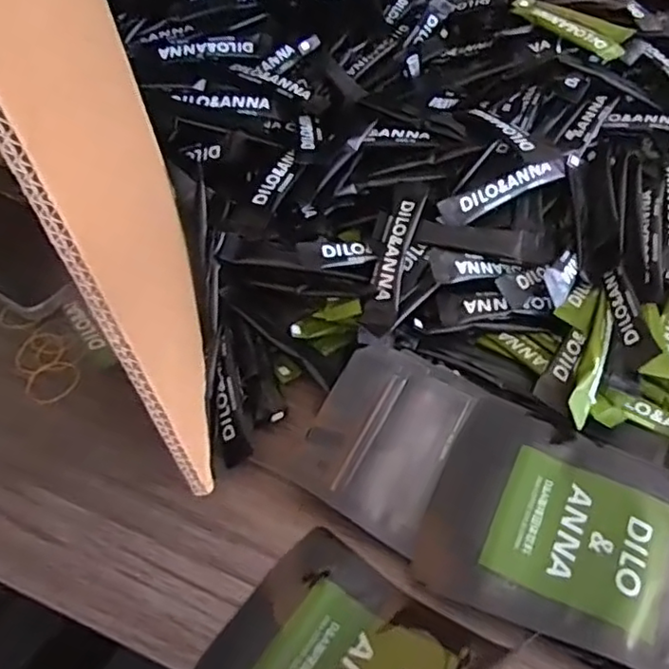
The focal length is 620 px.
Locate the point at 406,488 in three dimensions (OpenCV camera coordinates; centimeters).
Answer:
(4.6, 9.2, 37.8)

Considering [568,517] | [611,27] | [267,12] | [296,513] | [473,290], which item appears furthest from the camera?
[267,12]

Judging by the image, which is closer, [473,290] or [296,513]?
[296,513]

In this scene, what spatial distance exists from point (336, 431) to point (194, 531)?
10.1 centimetres

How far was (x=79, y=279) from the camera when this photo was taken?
23.8 centimetres

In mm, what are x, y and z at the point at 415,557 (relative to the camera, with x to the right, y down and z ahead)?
(48, 124, 354)

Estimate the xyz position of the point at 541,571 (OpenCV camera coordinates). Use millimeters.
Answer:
(115, 129, 335)

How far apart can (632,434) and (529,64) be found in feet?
1.07

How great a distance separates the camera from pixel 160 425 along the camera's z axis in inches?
12.17

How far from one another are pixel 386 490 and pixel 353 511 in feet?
0.08

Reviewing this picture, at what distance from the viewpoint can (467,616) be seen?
0.34m

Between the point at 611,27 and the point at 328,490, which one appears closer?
the point at 328,490

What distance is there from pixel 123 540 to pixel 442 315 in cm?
23.9

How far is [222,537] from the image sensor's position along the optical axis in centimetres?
38.8

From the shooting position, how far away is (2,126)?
19.1 centimetres

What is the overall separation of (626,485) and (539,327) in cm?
12.8

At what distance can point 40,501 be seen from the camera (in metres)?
0.42

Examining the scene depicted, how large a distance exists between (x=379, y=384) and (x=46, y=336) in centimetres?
26.0

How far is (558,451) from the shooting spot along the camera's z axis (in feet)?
1.22

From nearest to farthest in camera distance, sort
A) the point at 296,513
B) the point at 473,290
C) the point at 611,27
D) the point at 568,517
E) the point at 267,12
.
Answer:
the point at 568,517
the point at 296,513
the point at 473,290
the point at 611,27
the point at 267,12

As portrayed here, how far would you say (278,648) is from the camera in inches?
13.39

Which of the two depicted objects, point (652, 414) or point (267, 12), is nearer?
point (652, 414)

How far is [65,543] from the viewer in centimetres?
40.5
